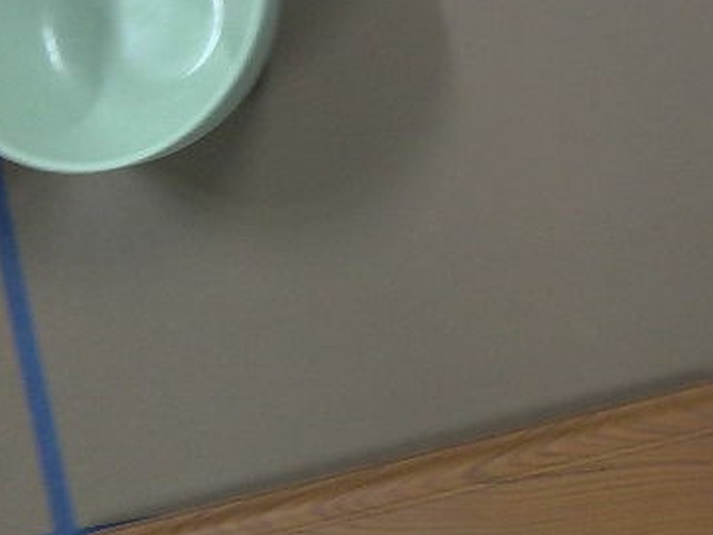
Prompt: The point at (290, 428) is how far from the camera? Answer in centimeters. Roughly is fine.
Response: 35

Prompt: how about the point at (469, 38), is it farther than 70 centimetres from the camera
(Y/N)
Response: N

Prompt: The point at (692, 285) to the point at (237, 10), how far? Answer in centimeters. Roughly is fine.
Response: 20

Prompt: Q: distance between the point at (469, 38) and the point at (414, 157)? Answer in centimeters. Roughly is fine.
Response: 5

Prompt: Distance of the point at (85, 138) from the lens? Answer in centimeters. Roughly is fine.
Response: 35

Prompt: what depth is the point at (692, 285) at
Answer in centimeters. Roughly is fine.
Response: 31

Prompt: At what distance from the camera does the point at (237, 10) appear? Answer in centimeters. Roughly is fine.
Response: 35

